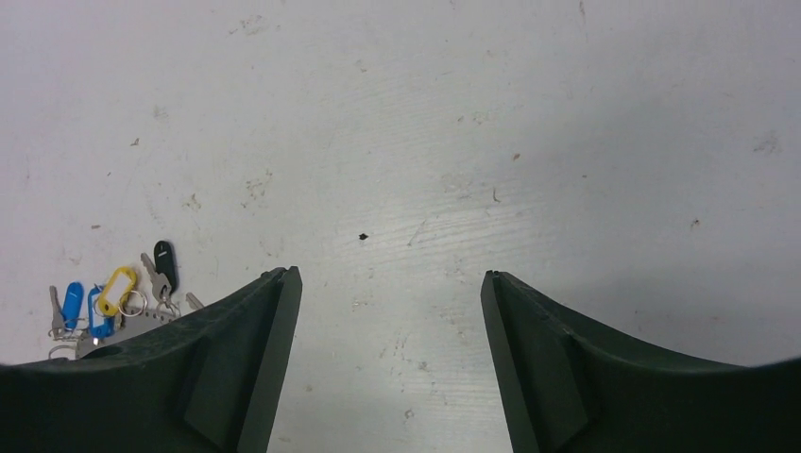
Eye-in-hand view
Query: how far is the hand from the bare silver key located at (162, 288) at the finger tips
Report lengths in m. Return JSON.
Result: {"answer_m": 0.289}
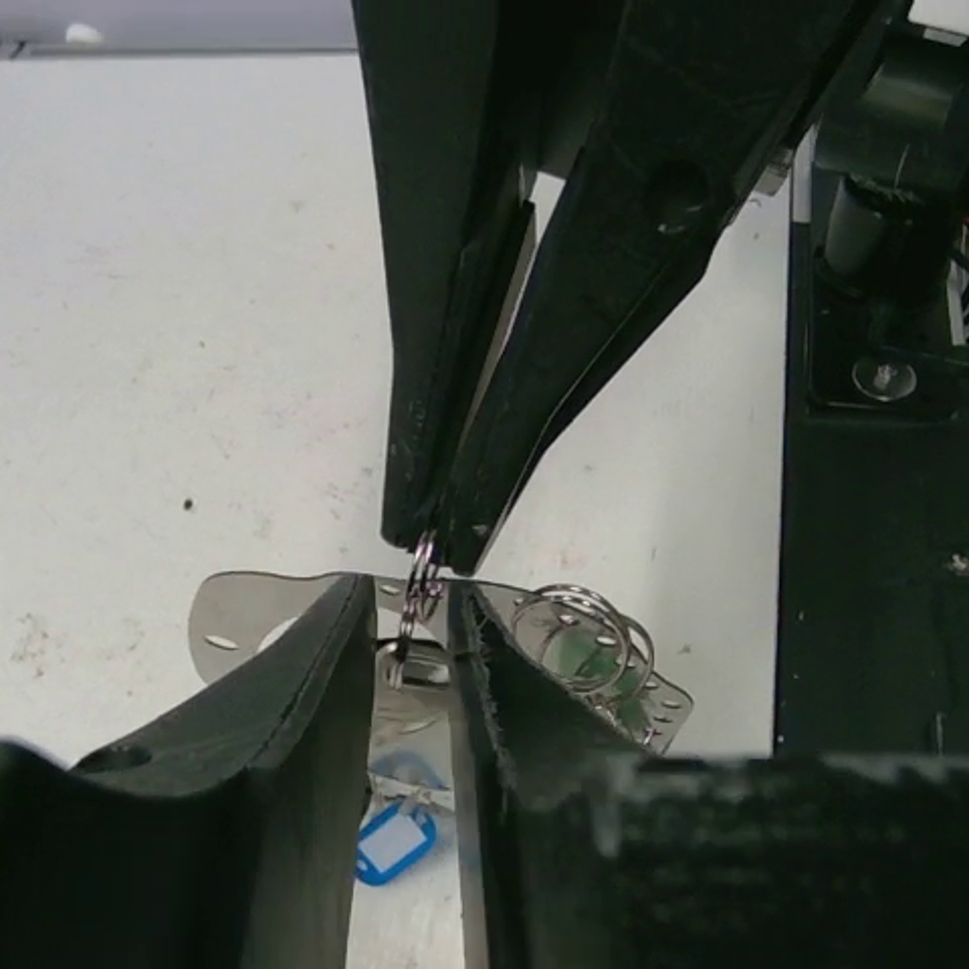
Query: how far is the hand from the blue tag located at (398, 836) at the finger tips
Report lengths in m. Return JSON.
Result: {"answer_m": 0.242}
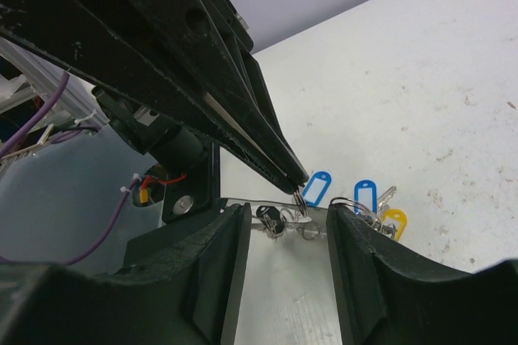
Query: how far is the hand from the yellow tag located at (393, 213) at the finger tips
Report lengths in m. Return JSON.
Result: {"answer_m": 0.177}
